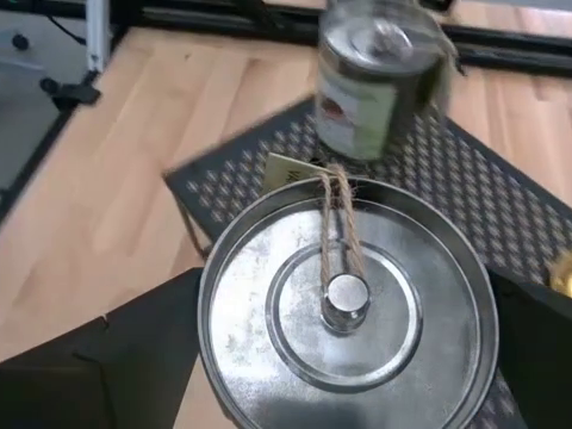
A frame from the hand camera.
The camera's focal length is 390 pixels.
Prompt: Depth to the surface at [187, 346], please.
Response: 9.0 cm.

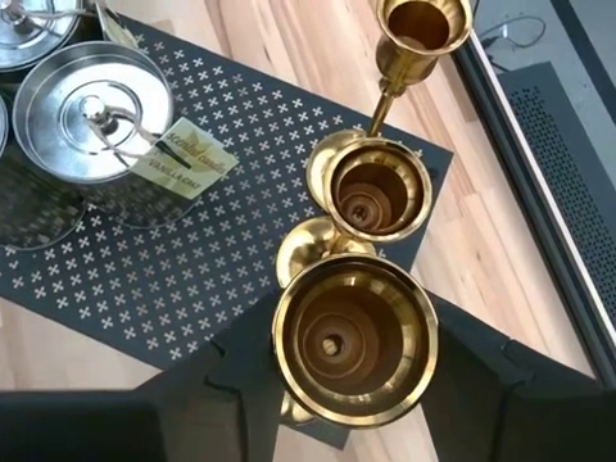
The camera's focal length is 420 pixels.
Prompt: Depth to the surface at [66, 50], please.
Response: 20.8 cm.

